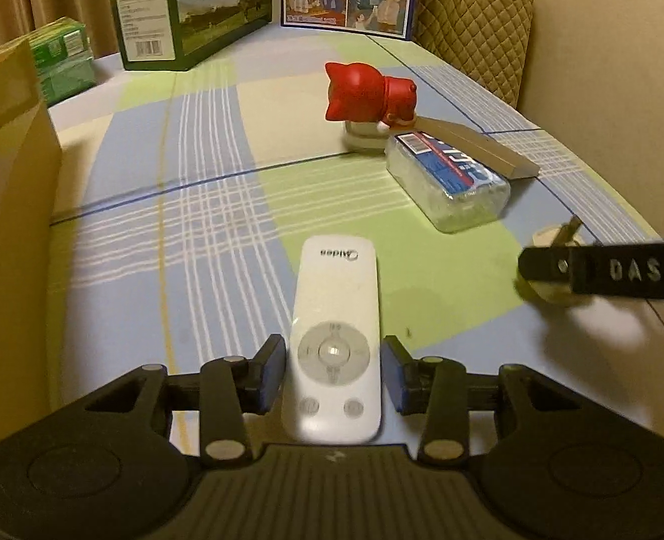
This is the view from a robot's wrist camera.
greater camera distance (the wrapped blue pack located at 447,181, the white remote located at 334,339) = wrapped blue pack
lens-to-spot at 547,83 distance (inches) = 29.5
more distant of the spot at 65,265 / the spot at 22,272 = spot at 65,265
